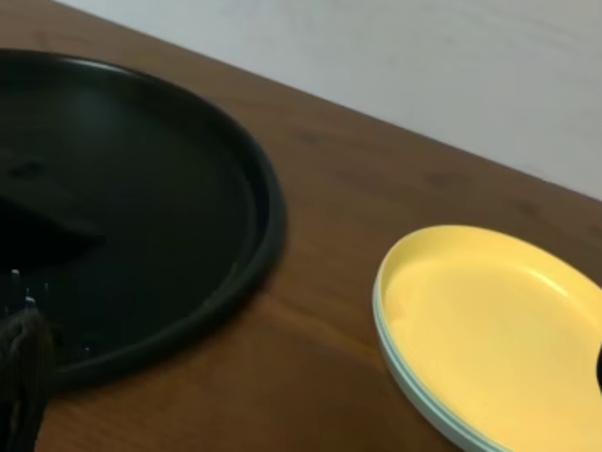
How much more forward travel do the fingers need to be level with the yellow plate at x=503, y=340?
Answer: 20.9cm
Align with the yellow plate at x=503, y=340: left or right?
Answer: right
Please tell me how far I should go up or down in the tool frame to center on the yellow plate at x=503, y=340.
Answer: down: 18.8cm
